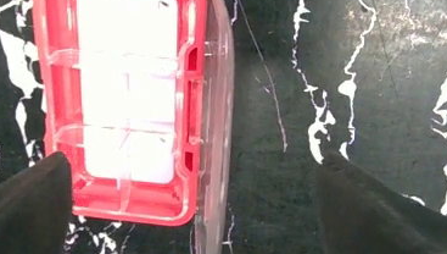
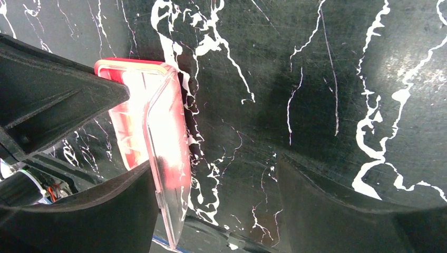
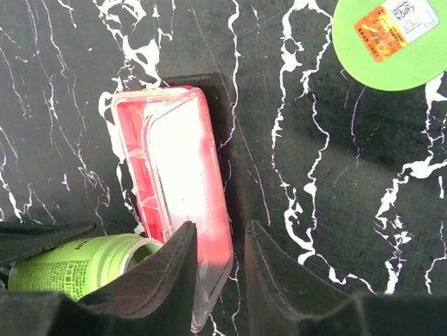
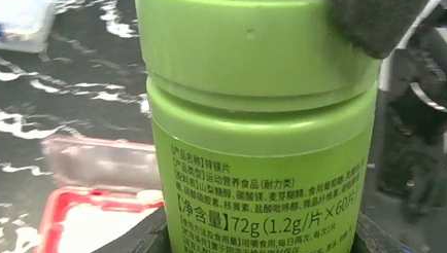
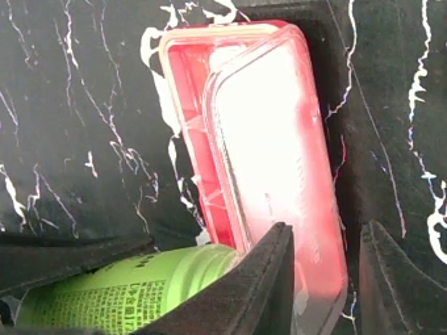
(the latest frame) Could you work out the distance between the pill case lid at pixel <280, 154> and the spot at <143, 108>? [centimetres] That's roughly 10.6 cm.
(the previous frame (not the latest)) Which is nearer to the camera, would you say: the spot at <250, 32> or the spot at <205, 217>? The spot at <250, 32>, by the look of it.
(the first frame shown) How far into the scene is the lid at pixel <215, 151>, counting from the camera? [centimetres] Looks like 22.6 cm.
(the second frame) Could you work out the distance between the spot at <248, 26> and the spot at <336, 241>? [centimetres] 11.3 cm or so.
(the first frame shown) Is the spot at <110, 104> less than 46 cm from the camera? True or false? True
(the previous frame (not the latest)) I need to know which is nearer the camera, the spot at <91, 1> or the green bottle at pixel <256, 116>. Closer: the green bottle at pixel <256, 116>
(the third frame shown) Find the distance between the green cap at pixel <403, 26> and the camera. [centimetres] Depth: 14.1 cm.
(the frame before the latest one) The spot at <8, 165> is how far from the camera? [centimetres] Depth: 40.4 cm.
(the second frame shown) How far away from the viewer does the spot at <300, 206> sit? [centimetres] It's about 10.4 cm away.
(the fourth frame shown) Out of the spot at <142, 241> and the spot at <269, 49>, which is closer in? That's the spot at <269, 49>.
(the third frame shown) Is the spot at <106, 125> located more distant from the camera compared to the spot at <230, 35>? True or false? True
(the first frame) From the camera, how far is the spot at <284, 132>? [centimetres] Looks like 23.3 cm.
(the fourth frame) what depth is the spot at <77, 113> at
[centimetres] It's 44.1 cm away.
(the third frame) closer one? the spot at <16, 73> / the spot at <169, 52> It's the spot at <169, 52>.
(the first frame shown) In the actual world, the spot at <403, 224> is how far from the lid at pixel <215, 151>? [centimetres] Just about 13.6 cm.
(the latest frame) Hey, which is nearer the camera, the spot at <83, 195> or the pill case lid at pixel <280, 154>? The pill case lid at pixel <280, 154> is in front.
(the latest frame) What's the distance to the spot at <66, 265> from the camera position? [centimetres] 22.9 cm from the camera.
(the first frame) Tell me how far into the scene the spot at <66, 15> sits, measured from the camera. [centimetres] It's 20.5 cm away.
